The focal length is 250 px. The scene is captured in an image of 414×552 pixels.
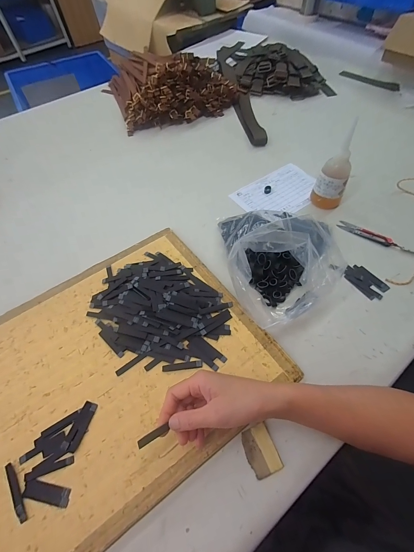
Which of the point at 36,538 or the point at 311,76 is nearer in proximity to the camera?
the point at 36,538

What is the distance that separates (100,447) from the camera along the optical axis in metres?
0.34

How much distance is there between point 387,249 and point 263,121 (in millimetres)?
553

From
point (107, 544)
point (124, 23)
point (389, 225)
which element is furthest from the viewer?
point (124, 23)

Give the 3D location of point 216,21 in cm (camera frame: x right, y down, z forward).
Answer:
(4.3, -119.6, 117.7)

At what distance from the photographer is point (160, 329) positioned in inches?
16.09

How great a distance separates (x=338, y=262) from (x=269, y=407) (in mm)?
338

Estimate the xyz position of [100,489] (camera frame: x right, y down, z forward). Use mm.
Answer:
(-132, 265, 310)

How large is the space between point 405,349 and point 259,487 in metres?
0.29

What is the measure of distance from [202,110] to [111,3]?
1251 mm

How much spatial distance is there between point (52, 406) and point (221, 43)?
1.54 m

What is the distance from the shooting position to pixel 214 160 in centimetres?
72.8

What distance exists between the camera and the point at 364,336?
409 mm

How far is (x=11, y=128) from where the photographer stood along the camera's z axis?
0.86m

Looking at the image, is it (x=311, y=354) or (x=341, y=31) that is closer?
(x=311, y=354)

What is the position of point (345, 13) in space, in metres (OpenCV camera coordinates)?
(0.576, -1.091, 1.040)

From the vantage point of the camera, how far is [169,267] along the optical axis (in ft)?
1.58

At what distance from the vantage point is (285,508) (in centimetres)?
29.7

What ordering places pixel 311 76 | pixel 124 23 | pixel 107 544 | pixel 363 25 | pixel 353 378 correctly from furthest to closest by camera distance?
pixel 124 23
pixel 363 25
pixel 311 76
pixel 353 378
pixel 107 544

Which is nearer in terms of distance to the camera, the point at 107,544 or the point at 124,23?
the point at 107,544

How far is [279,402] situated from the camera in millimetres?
292

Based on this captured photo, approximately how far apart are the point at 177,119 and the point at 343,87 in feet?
1.94

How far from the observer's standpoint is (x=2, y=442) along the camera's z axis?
0.34 m
